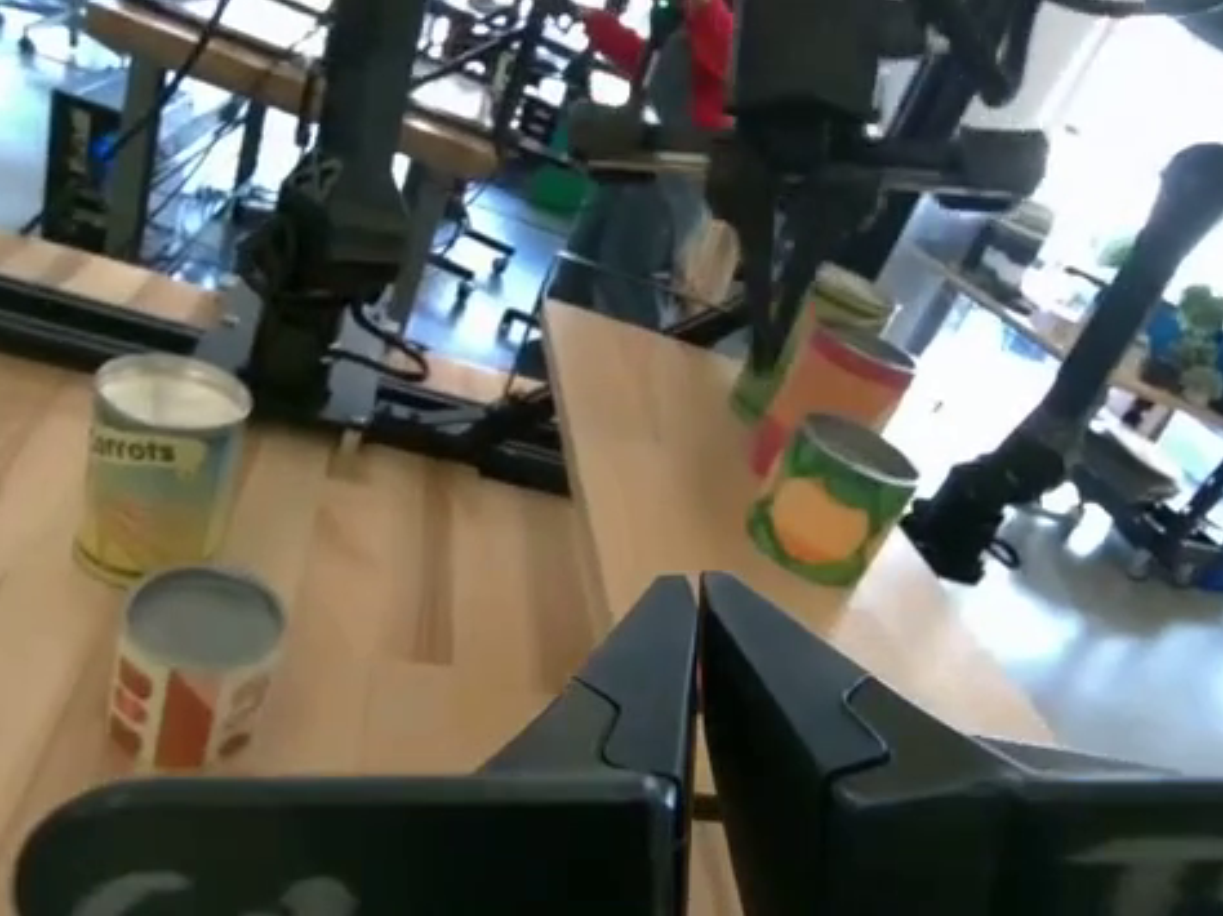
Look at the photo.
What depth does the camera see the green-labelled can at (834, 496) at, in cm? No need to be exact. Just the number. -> 36
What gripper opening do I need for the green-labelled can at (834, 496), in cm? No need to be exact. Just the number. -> 6
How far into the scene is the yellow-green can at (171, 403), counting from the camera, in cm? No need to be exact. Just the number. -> 39
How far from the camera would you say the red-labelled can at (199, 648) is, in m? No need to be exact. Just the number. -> 0.33
